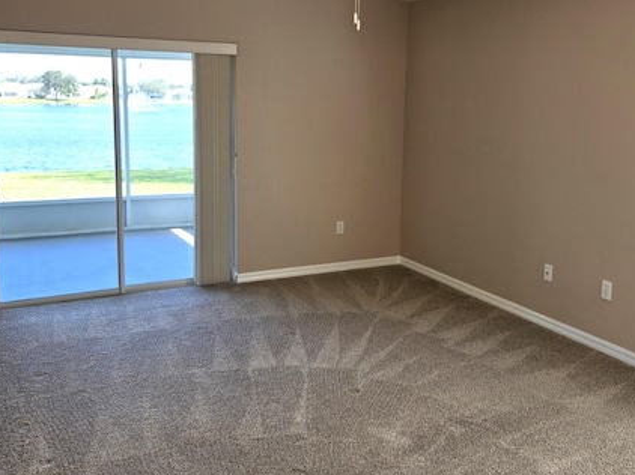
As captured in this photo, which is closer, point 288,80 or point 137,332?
point 137,332

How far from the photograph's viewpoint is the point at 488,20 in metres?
4.66

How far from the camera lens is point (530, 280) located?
4578 mm

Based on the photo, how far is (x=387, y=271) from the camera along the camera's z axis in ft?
19.3

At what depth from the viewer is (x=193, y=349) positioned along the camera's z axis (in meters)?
4.05

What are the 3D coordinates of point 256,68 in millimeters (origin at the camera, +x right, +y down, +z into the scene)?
(-518, -1443, 5112)

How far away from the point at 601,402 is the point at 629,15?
2.28m

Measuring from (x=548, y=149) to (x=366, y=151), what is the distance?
190 cm

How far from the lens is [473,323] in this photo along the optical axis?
455 centimetres

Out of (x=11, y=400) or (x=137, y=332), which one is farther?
(x=137, y=332)

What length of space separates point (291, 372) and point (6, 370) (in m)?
1.68

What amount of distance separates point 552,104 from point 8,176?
181 inches

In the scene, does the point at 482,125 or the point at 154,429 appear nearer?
the point at 154,429

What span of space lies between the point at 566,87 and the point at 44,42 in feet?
12.2

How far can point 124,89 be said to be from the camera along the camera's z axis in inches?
233

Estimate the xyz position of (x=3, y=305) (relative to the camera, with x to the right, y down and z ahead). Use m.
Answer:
(-2.40, 0.52, 4.77)

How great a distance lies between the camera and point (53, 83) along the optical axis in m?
5.19

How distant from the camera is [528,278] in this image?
181 inches

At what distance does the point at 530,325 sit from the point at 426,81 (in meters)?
2.34

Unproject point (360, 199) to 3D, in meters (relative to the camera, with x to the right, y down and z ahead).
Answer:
(0.41, -0.37, 5.84)

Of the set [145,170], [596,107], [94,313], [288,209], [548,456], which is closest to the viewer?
[548,456]

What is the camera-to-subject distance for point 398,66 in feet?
18.6

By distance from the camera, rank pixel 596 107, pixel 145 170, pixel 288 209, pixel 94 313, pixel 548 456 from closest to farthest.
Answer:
1. pixel 548 456
2. pixel 596 107
3. pixel 94 313
4. pixel 288 209
5. pixel 145 170
